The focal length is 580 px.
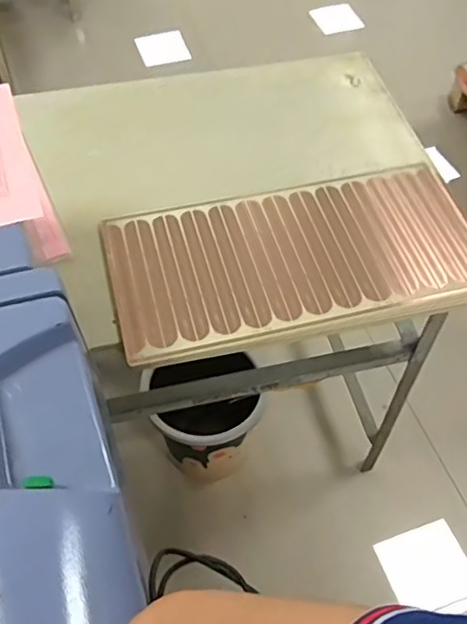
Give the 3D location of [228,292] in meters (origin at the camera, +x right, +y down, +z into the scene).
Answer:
(-0.006, -0.023, 0.743)

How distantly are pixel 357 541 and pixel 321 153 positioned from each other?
34.99 inches

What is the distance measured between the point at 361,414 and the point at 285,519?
0.301 metres

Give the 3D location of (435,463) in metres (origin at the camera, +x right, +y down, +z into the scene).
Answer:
(0.494, 0.370, 1.381)

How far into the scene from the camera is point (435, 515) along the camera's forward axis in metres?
1.330

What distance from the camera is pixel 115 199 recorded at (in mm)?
904

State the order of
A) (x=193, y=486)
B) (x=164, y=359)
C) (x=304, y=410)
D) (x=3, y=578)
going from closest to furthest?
(x=3, y=578) → (x=164, y=359) → (x=193, y=486) → (x=304, y=410)

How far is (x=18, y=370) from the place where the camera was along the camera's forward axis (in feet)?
1.452

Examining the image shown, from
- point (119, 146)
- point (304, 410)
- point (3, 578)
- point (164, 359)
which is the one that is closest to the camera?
point (3, 578)

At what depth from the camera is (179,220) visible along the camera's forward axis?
82.3cm

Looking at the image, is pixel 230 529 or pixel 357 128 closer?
pixel 357 128

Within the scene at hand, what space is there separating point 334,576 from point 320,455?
0.279m

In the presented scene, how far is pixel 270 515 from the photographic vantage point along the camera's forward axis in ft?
4.266

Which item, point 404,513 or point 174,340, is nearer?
point 174,340

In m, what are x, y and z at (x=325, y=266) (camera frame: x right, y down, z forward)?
(0.122, -0.060, 0.772)

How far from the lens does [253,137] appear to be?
980mm

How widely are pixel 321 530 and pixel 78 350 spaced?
1.039 metres

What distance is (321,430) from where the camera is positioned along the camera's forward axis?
147.4cm

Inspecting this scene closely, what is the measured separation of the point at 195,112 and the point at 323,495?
891mm

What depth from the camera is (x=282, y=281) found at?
75.7 cm

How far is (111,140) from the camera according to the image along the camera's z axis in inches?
37.17

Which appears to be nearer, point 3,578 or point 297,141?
point 3,578

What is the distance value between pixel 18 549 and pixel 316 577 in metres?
1.069
